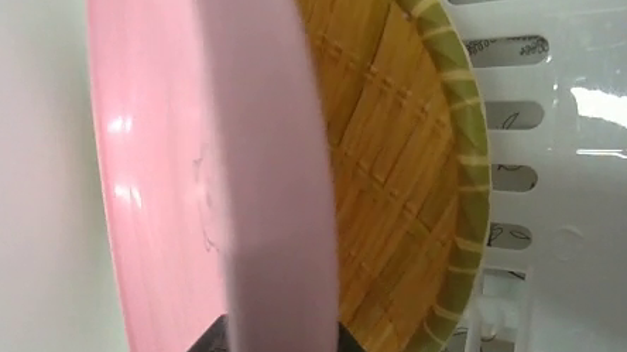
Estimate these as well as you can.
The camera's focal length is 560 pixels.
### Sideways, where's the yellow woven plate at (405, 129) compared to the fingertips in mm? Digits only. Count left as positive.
-38

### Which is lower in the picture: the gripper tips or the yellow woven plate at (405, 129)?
the gripper tips

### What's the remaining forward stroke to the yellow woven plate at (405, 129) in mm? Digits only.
54

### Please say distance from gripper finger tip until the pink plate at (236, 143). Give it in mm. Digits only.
85

